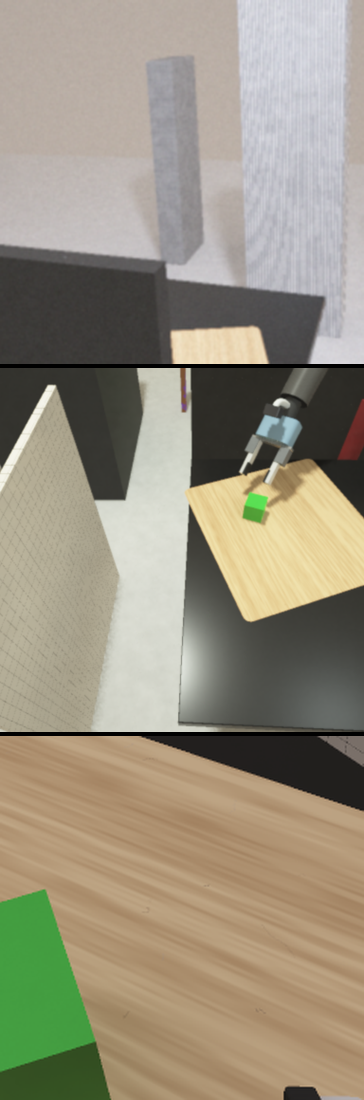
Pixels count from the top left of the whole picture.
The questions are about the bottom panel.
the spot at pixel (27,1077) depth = 18 centimeters.
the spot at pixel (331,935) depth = 25 centimeters.
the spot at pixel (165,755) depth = 30 centimeters.
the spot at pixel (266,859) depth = 27 centimeters.
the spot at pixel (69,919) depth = 26 centimeters.
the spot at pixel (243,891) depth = 26 centimeters.
